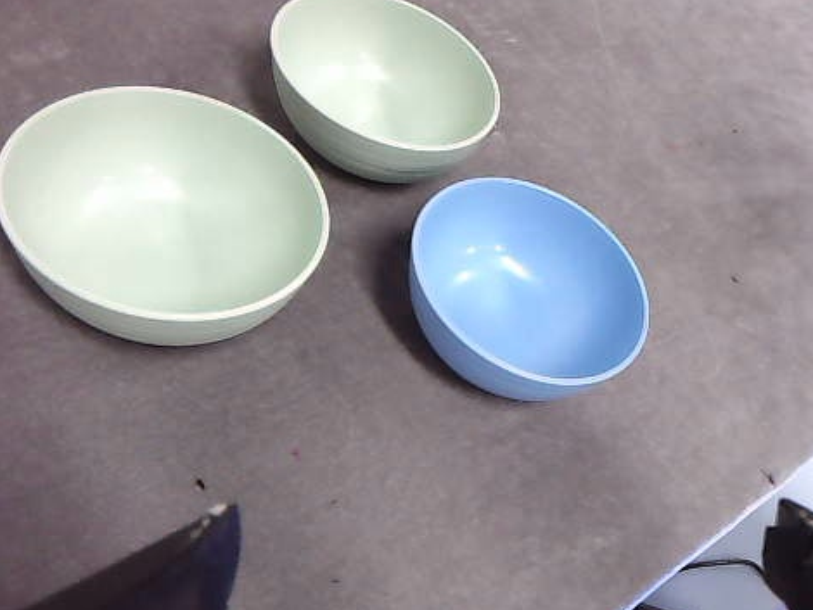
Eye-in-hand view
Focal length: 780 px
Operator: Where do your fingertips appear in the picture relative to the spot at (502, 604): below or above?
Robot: The fingertips appear above the spot at (502, 604) in the picture.
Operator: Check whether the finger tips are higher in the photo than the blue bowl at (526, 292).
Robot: No.
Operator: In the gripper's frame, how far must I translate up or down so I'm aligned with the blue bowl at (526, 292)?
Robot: For the arm to point straight at the blue bowl at (526, 292), its up/down shift in the gripper frame is 5.1 cm down.
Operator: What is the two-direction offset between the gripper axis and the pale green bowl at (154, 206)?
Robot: Shift it 17.9 cm to the left and 1.0 cm up.
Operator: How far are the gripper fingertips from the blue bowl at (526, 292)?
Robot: About 35.3 cm from the blue bowl at (526, 292).
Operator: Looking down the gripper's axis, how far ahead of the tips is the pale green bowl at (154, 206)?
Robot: It's 29.0 cm.
